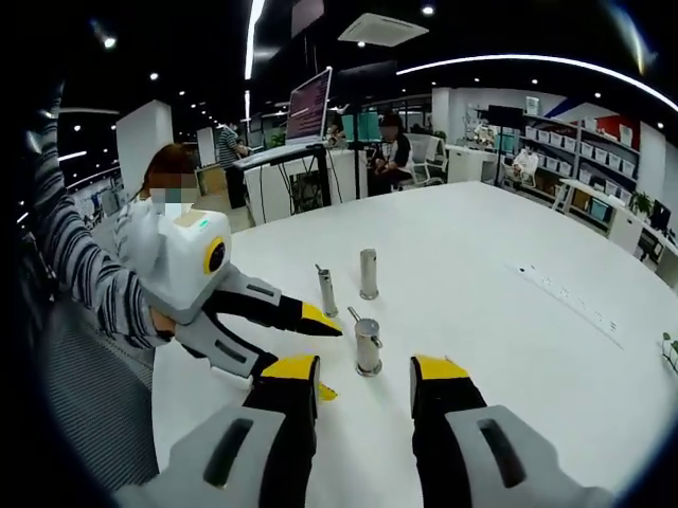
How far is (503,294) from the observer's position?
0.270 m

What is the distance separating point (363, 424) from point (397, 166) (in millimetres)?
2287

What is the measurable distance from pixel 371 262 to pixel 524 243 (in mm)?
383

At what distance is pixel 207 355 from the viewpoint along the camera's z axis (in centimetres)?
11.8

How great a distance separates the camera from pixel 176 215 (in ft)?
0.372

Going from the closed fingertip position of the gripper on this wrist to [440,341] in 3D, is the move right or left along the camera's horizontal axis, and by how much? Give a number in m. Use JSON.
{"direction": "right", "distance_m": 0.091}

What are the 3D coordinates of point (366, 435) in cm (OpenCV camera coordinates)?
(1.1, 14.6, 14.3)

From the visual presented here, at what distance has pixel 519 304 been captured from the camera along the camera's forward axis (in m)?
0.250

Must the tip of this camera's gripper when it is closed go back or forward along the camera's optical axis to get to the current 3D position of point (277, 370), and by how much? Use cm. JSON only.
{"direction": "back", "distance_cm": 3.9}

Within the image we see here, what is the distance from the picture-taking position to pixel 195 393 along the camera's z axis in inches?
6.45

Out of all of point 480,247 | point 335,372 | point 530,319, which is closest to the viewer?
point 335,372

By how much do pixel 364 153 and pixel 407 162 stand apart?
0.460m

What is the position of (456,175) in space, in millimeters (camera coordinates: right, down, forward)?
(1524, -1245, 2920)

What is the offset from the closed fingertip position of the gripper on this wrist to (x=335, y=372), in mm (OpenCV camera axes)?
(-22, 49, 75)

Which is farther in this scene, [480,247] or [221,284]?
[480,247]

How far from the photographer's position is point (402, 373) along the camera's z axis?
19.5 cm

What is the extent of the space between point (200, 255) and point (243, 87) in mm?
5509

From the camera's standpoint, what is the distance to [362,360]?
0.187 meters

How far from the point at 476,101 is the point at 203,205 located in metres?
6.506

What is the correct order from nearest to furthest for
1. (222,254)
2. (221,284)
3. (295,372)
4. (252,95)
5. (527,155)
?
(295,372)
(222,254)
(221,284)
(527,155)
(252,95)

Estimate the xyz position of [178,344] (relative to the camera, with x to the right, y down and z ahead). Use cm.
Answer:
(-23.5, 11.5, 21.8)

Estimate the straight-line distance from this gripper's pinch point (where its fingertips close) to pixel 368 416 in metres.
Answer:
0.082

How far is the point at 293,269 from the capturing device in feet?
1.172

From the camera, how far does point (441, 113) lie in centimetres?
459.3

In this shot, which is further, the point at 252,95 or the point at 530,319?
the point at 252,95

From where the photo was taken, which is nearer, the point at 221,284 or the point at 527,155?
the point at 221,284

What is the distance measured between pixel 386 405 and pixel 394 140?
7.450ft
